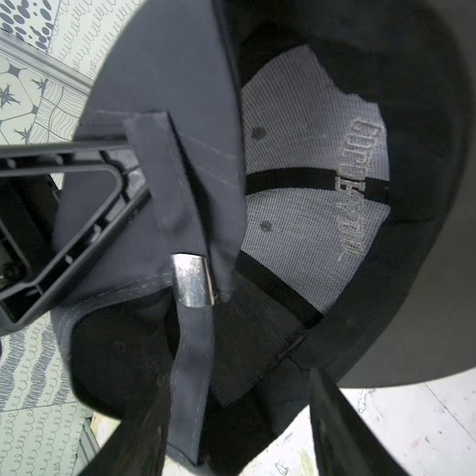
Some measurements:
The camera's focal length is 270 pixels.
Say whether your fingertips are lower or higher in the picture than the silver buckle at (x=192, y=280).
Lower.
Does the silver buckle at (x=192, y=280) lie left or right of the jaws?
Left.
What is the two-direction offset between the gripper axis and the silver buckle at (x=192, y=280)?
1.6 cm left and 3.1 cm up.
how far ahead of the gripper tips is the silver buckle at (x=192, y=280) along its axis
1.5 cm.
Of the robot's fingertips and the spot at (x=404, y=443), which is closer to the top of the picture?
The robot's fingertips.
